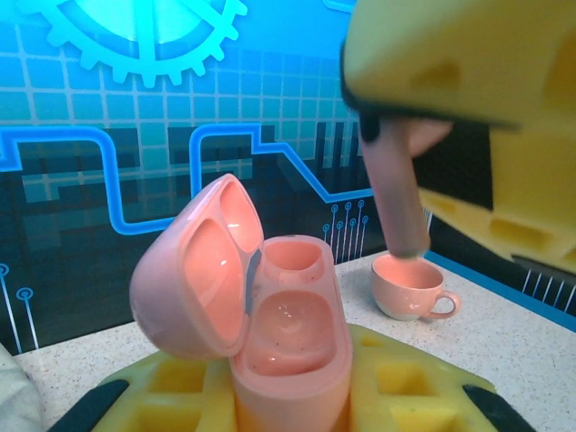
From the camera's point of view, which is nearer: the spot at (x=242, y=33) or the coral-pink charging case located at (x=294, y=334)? The coral-pink charging case located at (x=294, y=334) is nearer the lens.
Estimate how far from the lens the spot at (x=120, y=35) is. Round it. 0.43 m from the camera.
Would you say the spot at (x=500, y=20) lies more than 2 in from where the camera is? No.
